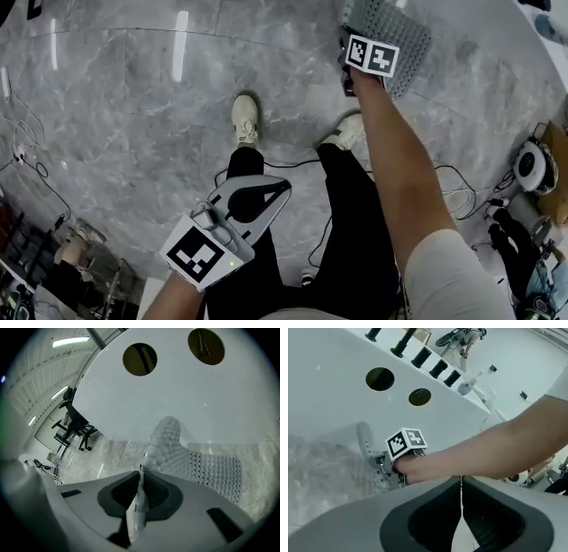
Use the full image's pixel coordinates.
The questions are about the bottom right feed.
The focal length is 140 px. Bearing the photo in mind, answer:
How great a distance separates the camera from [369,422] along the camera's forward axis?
68.4cm

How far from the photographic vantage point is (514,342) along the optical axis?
2620 millimetres

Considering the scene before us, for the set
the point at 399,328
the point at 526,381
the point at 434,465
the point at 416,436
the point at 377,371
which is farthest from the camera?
the point at 526,381

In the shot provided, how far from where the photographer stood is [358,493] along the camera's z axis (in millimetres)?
679

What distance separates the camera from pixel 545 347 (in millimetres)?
2032

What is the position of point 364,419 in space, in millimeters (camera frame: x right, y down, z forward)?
(-301, -88, 661)

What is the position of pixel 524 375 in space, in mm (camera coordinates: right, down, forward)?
(2143, -1409, 2462)

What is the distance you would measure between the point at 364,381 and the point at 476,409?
66.2 centimetres

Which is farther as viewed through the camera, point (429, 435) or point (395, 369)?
point (429, 435)

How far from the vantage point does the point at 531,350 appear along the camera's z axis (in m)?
2.28

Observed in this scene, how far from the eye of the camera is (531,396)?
2.35 metres

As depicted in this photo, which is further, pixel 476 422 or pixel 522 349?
pixel 522 349

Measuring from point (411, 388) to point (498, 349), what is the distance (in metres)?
3.78

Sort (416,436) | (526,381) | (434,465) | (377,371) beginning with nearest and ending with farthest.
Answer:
1. (434,465)
2. (416,436)
3. (377,371)
4. (526,381)

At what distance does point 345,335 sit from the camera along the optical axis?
35.0 cm

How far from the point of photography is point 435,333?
2977mm

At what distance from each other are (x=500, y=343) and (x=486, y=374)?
1.03m

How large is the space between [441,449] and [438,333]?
334.8 cm

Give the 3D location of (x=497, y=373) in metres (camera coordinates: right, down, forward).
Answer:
(1.715, -1.655, 2.994)

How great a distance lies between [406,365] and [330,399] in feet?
1.10

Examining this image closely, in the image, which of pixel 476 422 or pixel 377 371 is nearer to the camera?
pixel 377 371

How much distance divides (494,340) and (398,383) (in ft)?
13.39

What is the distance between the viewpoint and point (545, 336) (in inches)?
76.24
